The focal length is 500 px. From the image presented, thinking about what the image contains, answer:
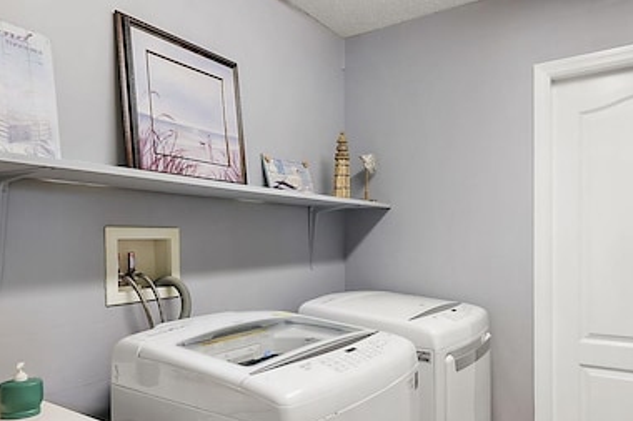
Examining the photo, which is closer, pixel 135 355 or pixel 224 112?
pixel 135 355

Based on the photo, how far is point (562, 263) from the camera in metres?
2.25

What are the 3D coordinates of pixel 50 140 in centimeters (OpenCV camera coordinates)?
(-76, -20, 144)

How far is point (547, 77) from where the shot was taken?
7.48 feet

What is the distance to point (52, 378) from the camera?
1.48 metres

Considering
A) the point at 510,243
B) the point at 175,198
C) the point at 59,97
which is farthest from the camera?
the point at 510,243

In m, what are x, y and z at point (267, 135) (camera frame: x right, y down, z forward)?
(-0.23, -0.34, 2.33)

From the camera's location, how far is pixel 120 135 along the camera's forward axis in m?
1.71

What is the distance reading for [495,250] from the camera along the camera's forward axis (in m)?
2.36

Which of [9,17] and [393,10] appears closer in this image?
[9,17]

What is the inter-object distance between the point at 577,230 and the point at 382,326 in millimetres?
1041

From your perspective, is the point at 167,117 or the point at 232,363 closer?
the point at 232,363

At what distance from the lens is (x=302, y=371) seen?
1252 mm

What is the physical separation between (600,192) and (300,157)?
137 cm

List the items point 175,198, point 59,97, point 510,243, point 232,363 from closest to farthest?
point 232,363, point 59,97, point 175,198, point 510,243

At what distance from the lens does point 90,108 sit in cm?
163

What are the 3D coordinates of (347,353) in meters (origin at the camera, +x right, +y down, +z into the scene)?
(0.09, 0.42, 1.43)

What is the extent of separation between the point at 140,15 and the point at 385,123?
4.53 ft

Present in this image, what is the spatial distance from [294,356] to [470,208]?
141 cm

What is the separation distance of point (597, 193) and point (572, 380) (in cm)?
83

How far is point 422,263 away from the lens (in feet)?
8.41

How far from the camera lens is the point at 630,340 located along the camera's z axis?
2.09 m

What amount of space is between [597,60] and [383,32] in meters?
1.08
